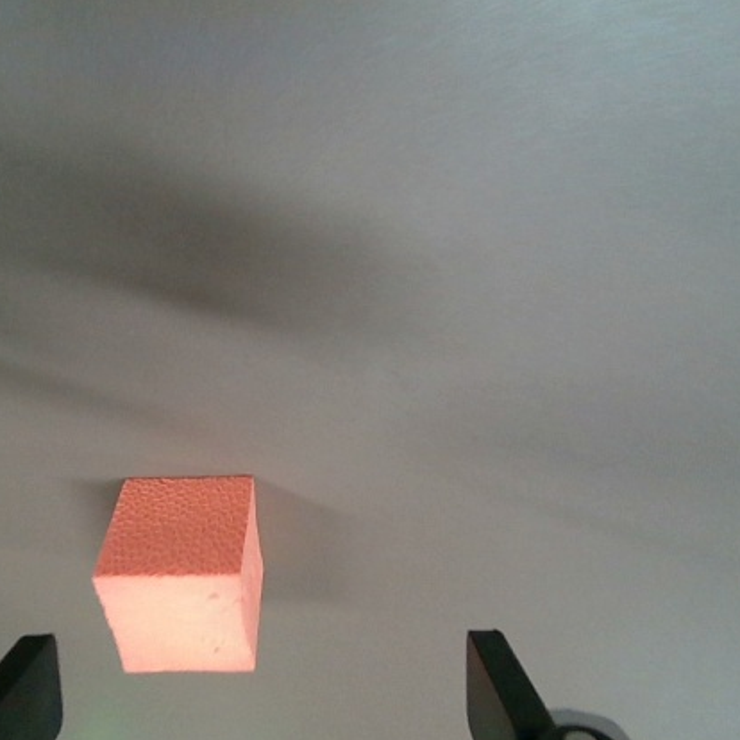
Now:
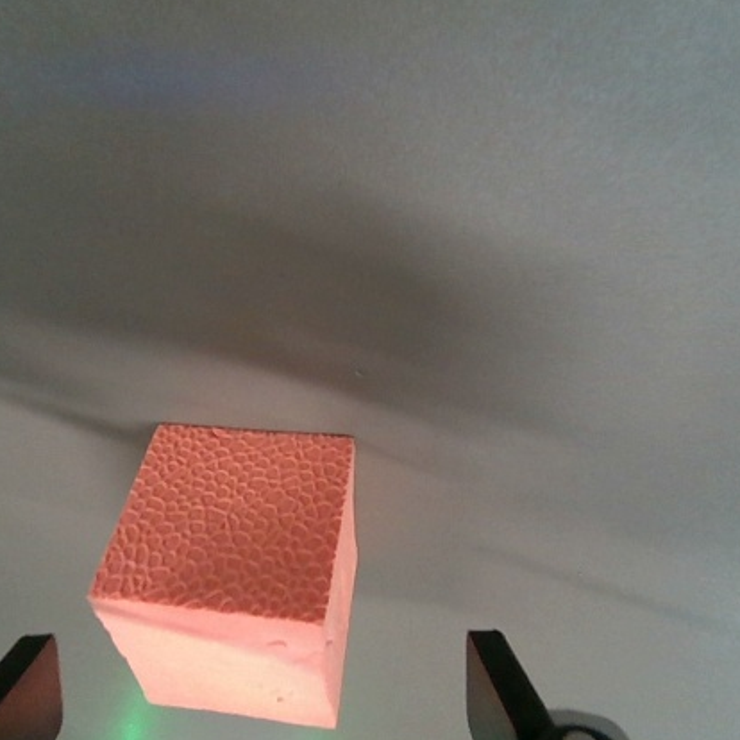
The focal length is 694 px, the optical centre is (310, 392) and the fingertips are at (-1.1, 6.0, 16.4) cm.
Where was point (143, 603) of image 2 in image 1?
[129, 577]
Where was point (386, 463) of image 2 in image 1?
[279, 494]
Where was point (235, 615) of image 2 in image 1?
[185, 578]
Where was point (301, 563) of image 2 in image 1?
[223, 546]
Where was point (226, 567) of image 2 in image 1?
[177, 553]
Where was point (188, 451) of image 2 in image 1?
[147, 493]
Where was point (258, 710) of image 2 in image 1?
[201, 663]
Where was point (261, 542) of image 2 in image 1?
[198, 538]
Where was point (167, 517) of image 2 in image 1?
[138, 530]
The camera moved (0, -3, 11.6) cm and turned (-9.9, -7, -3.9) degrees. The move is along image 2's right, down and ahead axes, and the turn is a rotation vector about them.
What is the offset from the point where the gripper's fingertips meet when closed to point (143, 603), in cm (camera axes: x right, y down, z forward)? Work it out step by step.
Match in image 1: (129, 577)
Lens distortion: small
With the camera's turn undone = (129, 577) rotated by (9.9, 7, 3.9) degrees = (214, 441)
Parallax in y = 441 − 603 = -162 px
Pixels from centre = 441 − 392 = 49 px
Depth = (focal length × move down − pixels from centre × move ahead) / parallax = (694 × (-3) − 49 × 11.6) / (-162) = (-2082 − 568.4) / (-162) = -2650.4 / (-162) = 16.4 cm
Right of the camera = (x − centre x) × depth / focal length = (143 − 310) × 16.4 / 694 = -3.9 cm
Down from the camera = (y − centre y) × depth / focal length = (603 − 392) × 16.4 / 694 = 5.0 cm
From the fingertips = (right, down, depth) − fingertips = (-3.9, 5.0, 16.4) − (-1.1, 6.0, 16.4) = (-2.8, -1.0, 0.0) cm
Would the fingertips close on that exact spot? maybe
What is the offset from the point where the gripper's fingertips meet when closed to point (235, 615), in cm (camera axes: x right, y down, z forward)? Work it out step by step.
Match in image 1: (185, 578)
Lens distortion: small
With the camera's turn undone = (185, 578) rotated by (9.9, 7, 3.9) degrees = (266, 447)
Parallax in y = 447 − 615 = -168 px
Pixels from centre = 447 − 392 = 55 px
Depth = (focal length × move down − pixels from centre × move ahead) / parallax = (694 × (-3) − 55 × 11.6) / (-168) = (-2082 − 638) / (-168) = -2720 / (-168) = 16.2 cm
Right of the camera = (x − centre x) × depth / focal length = (235 − 310) × 16.2 / 694 = -1.8 cm
Down from the camera = (y − centre y) × depth / focal length = (615 − 392) × 16.2 / 694 = 5.2 cm
From the fingertips = (right, down, depth) − fingertips = (-1.8, 5.2, 16.2) − (-1.1, 6.0, 16.4) = (-0.7, -0.8, -0.2) cm
Would the fingertips close on that exact spot? yes
